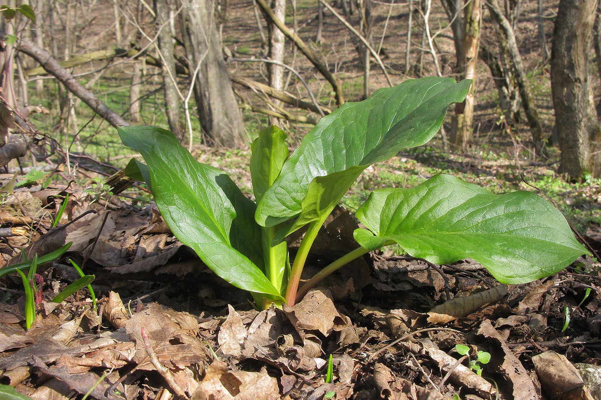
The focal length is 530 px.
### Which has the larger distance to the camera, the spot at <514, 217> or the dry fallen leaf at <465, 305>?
The dry fallen leaf at <465, 305>.

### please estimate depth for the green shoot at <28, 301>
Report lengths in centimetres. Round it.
38 centimetres.

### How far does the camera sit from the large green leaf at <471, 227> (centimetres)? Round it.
38 centimetres.

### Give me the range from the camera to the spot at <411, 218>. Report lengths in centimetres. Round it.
40 centimetres.

